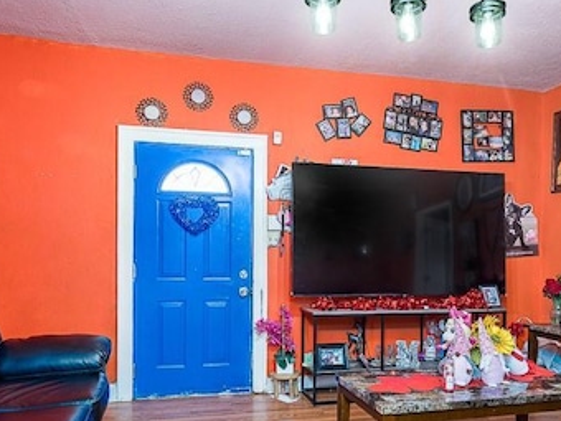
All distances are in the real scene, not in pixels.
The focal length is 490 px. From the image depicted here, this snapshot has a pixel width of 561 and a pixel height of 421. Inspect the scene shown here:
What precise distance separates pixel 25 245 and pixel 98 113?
1.14 metres

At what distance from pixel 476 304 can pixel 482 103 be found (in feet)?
6.11

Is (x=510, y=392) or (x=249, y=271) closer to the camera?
(x=510, y=392)

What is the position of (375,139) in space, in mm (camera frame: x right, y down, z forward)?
(837, -601, 4358)

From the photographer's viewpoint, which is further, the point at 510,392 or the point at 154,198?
the point at 154,198

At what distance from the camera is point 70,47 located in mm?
3906

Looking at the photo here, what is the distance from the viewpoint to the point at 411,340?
417 cm

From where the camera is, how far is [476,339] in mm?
2454

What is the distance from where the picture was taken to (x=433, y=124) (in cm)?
447

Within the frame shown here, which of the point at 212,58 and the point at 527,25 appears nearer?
the point at 527,25

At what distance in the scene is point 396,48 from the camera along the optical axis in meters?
3.84

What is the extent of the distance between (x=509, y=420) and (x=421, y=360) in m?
0.91

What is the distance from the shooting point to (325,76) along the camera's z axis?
4315mm

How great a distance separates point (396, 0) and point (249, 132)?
6.44ft

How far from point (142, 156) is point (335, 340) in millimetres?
2180

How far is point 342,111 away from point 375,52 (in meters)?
0.58

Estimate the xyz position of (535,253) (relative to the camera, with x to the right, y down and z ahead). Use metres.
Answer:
(2.42, 0.42, 4.55)

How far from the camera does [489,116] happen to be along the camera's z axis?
4.59 meters

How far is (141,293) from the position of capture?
3.83m

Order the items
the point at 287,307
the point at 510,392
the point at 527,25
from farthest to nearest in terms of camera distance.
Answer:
the point at 287,307, the point at 527,25, the point at 510,392

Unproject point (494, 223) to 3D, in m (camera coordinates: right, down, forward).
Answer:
(1.89, 0.13, 4.27)

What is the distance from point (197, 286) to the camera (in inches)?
154

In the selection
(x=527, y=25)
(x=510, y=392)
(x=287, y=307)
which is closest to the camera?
(x=510, y=392)
